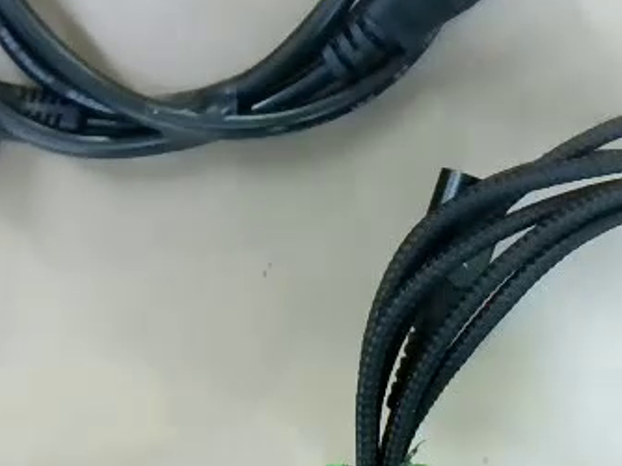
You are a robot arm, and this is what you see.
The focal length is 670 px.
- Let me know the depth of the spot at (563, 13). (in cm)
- 15.8 cm
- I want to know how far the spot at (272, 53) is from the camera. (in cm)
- 15.3 cm
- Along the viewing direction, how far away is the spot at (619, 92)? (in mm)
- 160 mm
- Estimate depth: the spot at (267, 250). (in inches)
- 7.0 in
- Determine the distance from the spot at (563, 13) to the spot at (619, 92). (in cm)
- 2.5 cm
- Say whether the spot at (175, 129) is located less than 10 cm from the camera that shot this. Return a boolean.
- False
